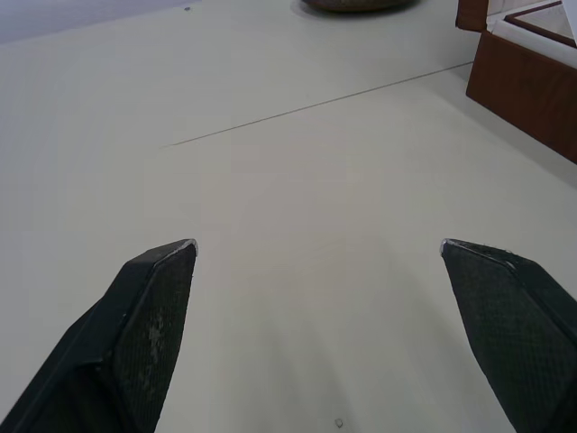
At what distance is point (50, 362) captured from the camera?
0.183ft

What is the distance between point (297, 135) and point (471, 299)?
0.217 metres

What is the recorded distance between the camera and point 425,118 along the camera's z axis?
0.279m

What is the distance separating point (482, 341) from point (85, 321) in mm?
83

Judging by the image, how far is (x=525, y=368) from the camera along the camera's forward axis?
66mm

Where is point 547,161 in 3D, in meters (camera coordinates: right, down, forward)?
(0.170, -0.035, 0.231)

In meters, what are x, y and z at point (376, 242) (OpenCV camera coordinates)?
(0.049, 0.016, 0.199)

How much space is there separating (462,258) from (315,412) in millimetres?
93

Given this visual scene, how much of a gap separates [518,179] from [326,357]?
168mm

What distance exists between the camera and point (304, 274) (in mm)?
188

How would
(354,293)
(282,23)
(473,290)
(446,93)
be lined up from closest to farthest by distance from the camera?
(473,290), (354,293), (446,93), (282,23)

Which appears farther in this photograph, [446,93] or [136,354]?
[446,93]

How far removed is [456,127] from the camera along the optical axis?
0.267m

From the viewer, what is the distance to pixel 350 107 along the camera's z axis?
0.301 metres

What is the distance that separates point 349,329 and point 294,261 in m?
0.048

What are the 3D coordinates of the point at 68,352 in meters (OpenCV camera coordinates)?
(-0.035, 0.022, 0.056)

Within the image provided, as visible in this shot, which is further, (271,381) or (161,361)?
(271,381)

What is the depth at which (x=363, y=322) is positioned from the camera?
166 millimetres

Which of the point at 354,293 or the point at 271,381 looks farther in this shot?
the point at 354,293

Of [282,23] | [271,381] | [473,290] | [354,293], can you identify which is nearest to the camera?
[473,290]

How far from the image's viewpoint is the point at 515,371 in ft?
0.228

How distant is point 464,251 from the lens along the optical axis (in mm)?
89

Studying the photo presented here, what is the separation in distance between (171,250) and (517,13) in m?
0.293
